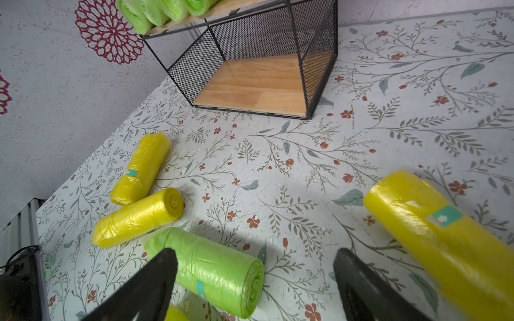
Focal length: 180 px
sideways move needed to align with the light green roll at <134, 16>? (in cm)
19.9 to the left

How far must you still advance to be level with the teal sticker at <447, 215>? (in cm)
4.2

Give me the side offset to the teal sticker at <447, 215>, measured from the fingertips. (in cm)
14.5 to the right

